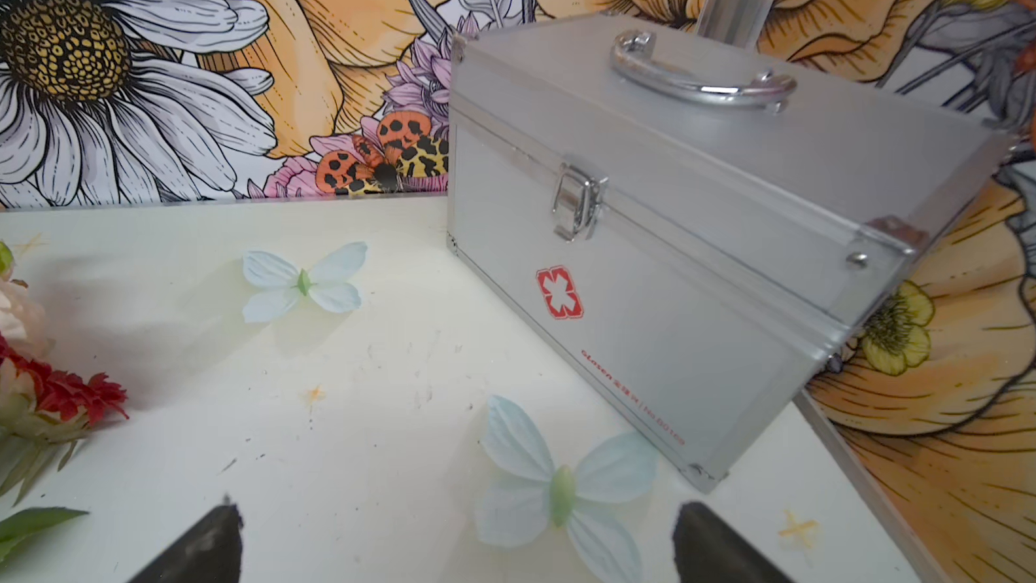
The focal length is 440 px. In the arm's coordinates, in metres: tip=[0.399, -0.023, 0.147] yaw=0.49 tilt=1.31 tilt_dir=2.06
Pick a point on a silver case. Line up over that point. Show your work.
Silver case: pixel (763, 218)
Where the gripper would land: below the picture
Error right in the picture ≈ 0.116 m
Error up in the picture ≈ 0.101 m
Picture right, in the arm's axes = (cos(yaw), sin(yaw)) = (cos(0.49), sin(0.49)) = (0.882, 0.471)
Picture up, in the arm's axes = (-sin(yaw), cos(yaw)) = (-0.471, 0.882)
Move = error right × picture right + error up × picture up = 0.116 × (0.882, 0.471) + 0.101 × (-0.471, 0.882) = (0.055, 0.144) m
New position = tip + move = (0.399, -0.023) + (0.055, 0.144) = (0.454, 0.121) m
Length of the move = √(0.055² + 0.144²) = 0.154 m
Lined up before moving (within 0.02 m)? 0.154 ≥ 0.02, so no
